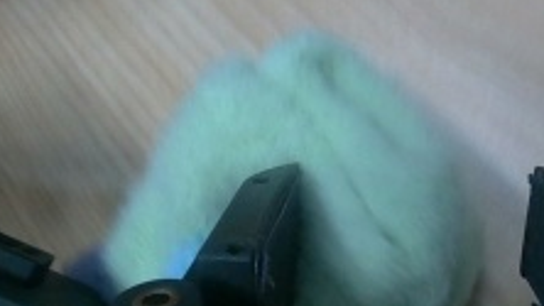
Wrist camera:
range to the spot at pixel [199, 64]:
18.4 cm
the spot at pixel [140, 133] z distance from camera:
17.8 cm
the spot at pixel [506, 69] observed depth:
14.3 cm
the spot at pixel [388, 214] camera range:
8.9 cm
